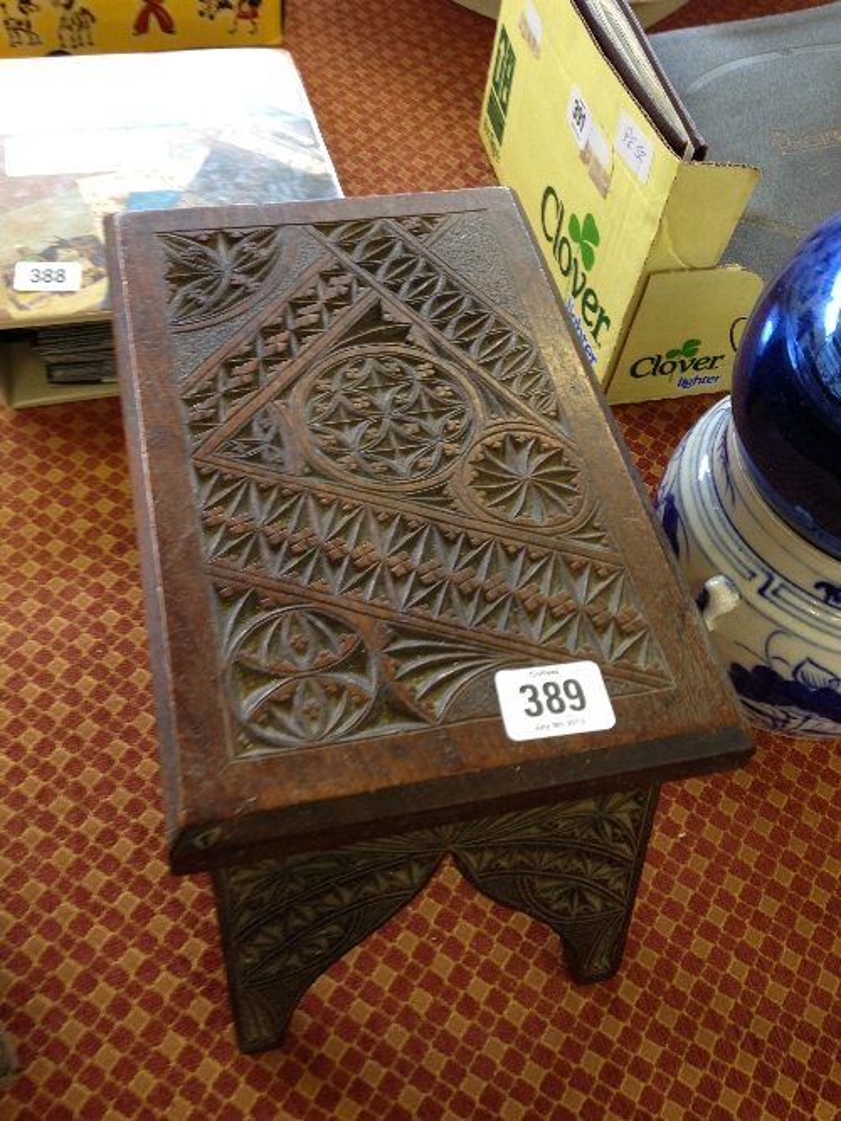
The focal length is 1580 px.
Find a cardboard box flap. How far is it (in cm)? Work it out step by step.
Pixel: (707, 204)
Opposite edges: (661, 271), (737, 163)
Apparent span = sqrt((737 - 661)**2 + (271 - 163)**2) = 132 px
Physical span ~ 7.3 cm
Distance = focal length * physical span / apparent span = 1580 * 7.3 / 132 = 87.4 cm
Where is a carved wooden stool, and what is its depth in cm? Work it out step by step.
Pixel: (391, 580)
Opposite edges: (303, 204), (579, 977)
Apparent span = sqrt((579 - 303)**2 + (977 - 204)**2) = 821 px
Physical span ~ 34.8 cm
Distance = focal length * physical span / apparent span = 1580 * 34.8 / 821 = 67.0 cm
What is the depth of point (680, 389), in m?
1.036
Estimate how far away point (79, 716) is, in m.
0.866
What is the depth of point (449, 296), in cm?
74.7
